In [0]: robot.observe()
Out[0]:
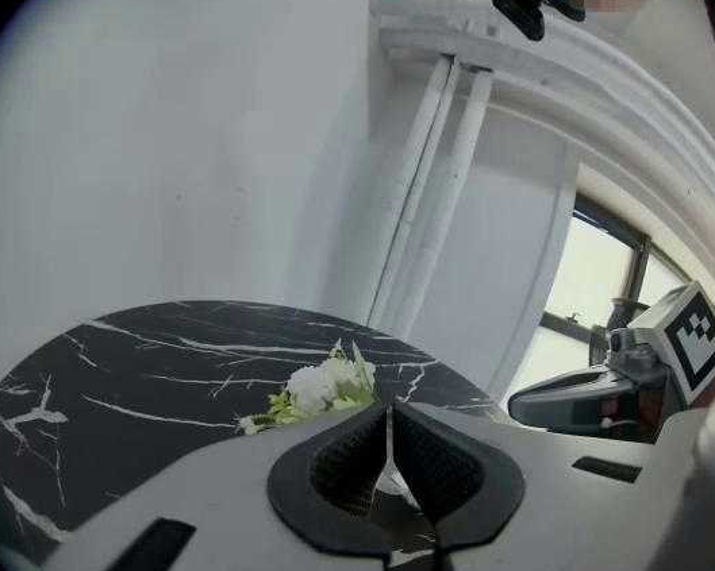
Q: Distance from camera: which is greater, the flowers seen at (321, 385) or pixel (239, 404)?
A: Pixel (239, 404) is more distant.
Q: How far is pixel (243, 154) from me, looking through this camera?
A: Its depth is about 45.2 cm.
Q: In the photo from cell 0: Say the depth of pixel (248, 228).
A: Pixel (248, 228) sits about 54.9 cm away.
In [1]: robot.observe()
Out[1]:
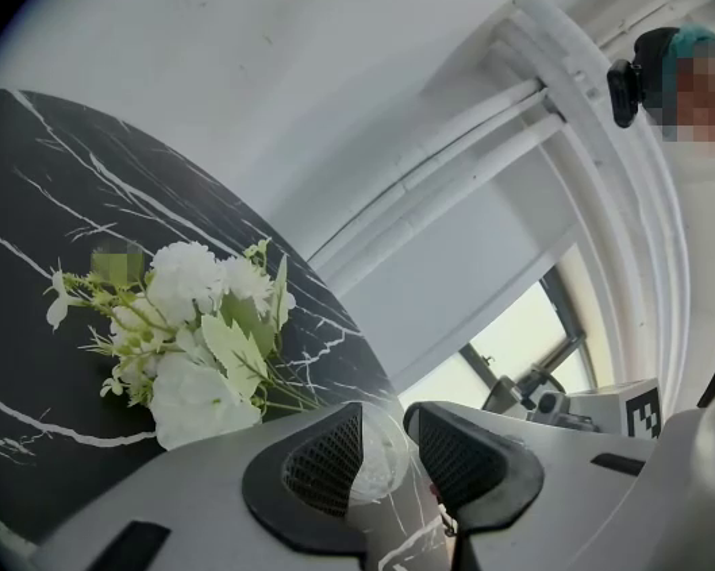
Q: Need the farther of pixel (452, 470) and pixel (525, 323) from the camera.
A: I think pixel (525, 323).
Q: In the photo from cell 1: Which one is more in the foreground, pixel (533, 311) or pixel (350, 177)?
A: That would be pixel (350, 177).
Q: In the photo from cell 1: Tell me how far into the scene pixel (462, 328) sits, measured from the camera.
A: Its depth is about 91.9 cm.
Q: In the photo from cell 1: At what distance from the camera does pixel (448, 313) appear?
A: I'd estimate 92.0 cm.
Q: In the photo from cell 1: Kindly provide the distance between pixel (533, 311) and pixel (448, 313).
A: They're about 82.1 cm apart.
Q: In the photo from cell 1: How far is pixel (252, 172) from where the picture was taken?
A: The camera is 59.8 cm from pixel (252, 172).
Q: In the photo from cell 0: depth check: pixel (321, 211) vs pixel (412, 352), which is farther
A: The more distant is pixel (321, 211).
